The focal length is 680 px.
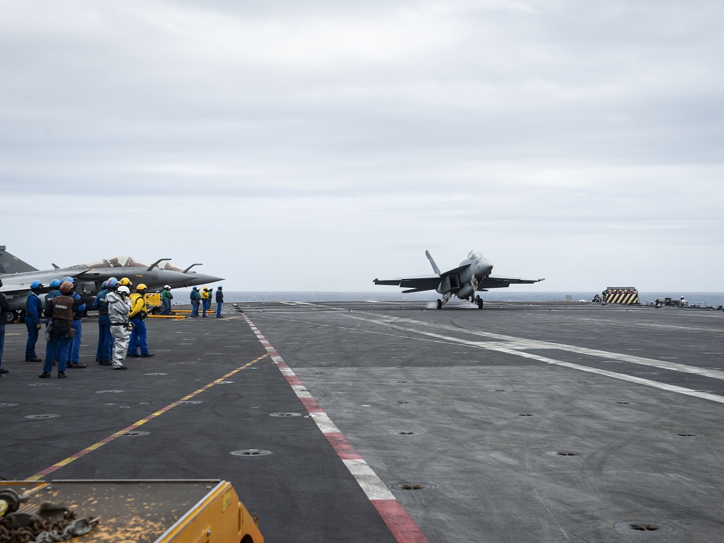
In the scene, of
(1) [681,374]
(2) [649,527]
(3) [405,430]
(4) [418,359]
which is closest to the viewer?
(2) [649,527]

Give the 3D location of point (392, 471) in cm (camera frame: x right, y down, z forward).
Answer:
(29, 188, 637)

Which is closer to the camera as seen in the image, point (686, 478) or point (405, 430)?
point (686, 478)

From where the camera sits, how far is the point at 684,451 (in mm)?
7163

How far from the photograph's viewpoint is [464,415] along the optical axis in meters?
9.30

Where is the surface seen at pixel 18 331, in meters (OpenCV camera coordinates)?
(-15.06, 2.62, 30.06)

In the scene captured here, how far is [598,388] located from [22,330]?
87.5ft

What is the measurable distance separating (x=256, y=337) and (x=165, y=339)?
3.20 metres

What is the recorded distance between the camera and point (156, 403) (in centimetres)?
1052

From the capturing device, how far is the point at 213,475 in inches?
244

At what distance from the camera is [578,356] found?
1741cm

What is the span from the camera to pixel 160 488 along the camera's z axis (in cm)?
365

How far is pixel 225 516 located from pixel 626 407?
793cm

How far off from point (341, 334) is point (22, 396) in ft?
49.6

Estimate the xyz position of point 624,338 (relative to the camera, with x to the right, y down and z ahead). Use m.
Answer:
(9.17, 2.34, 23.41)

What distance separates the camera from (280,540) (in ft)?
15.1

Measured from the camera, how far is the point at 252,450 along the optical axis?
23.8ft

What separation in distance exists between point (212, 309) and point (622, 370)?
46078mm

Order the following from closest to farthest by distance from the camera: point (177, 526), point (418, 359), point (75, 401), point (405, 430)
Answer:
point (177, 526) < point (405, 430) < point (75, 401) < point (418, 359)

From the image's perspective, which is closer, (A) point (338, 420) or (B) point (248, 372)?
(A) point (338, 420)

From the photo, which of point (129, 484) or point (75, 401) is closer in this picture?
point (129, 484)

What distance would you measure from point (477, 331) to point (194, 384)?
16.6 meters

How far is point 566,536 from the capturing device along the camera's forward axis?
465cm
